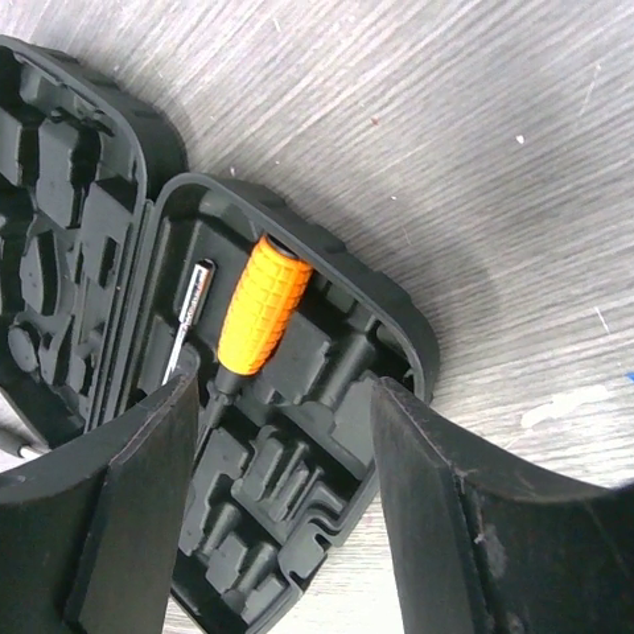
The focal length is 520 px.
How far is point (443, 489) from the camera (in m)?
0.079
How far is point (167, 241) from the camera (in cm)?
23.9
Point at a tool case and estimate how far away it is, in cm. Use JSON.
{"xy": [95, 223], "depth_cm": 26.8}
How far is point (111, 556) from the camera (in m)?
0.079
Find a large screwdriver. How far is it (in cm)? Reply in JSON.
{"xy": [275, 276], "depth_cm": 20.7}
